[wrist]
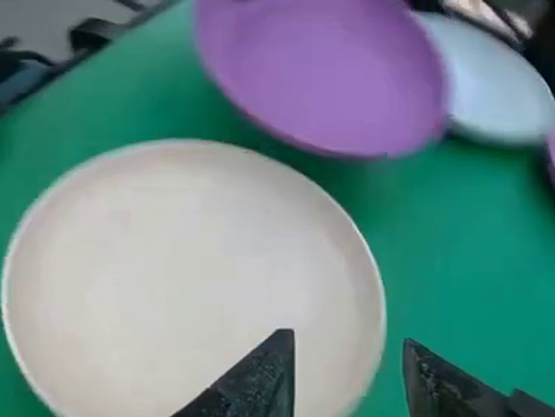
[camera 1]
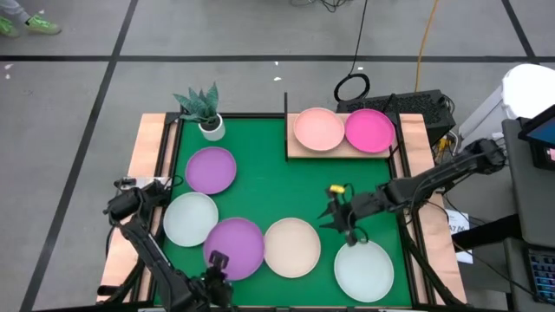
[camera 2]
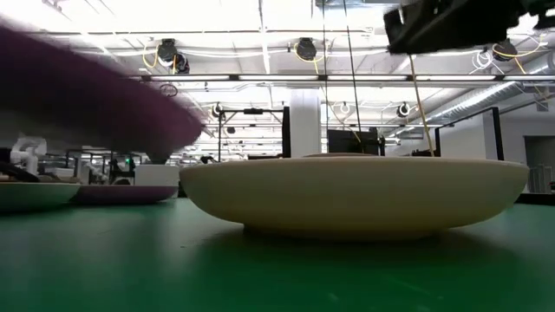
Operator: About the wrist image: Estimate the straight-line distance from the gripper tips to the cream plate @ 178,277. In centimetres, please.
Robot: 18.5 cm
